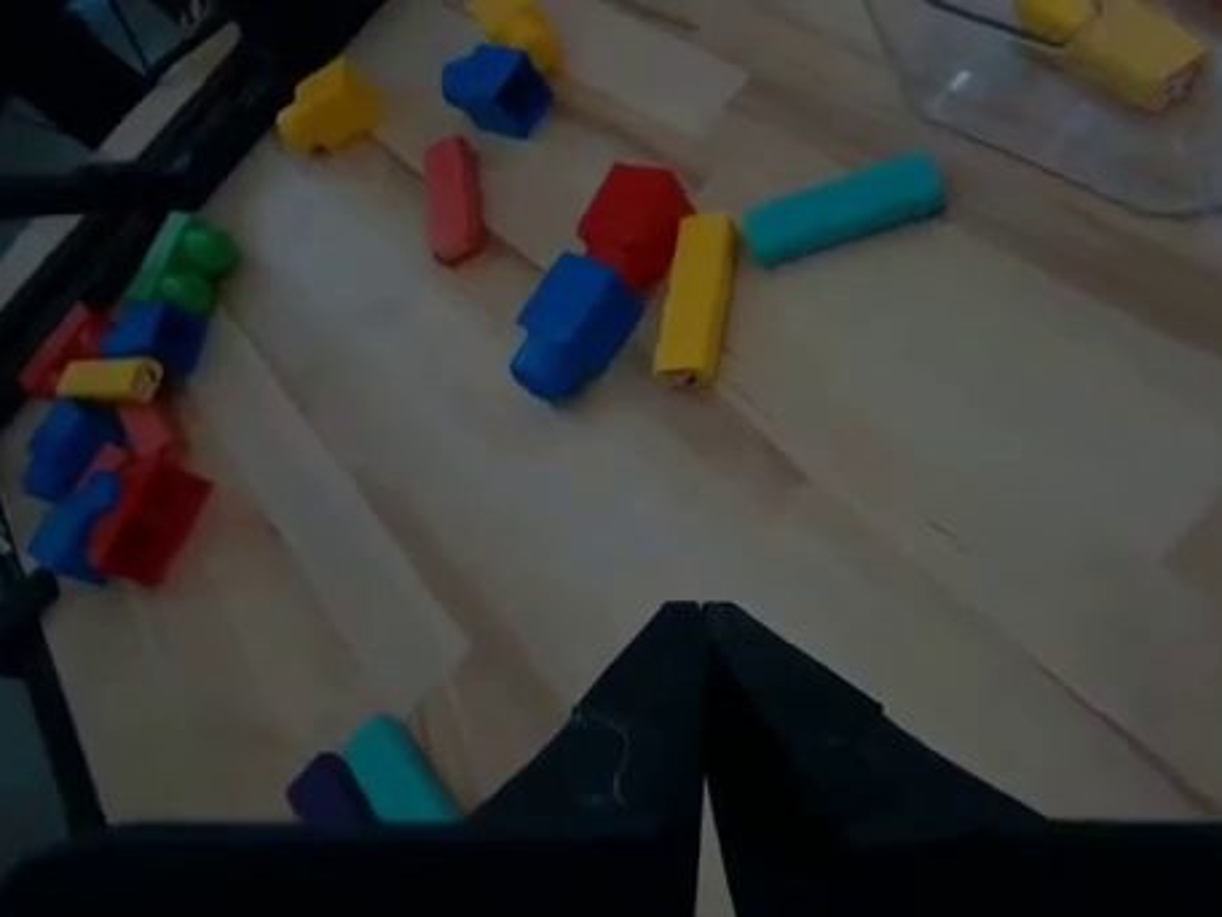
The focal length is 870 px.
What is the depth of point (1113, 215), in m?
0.308
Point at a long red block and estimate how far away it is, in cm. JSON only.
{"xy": [73, 344], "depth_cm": 53.6}
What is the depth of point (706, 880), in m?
0.283
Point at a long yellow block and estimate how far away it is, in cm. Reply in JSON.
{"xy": [706, 253], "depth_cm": 36.2}
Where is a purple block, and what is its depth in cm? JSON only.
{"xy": [325, 795], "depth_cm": 34.1}
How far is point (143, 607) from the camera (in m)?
0.458
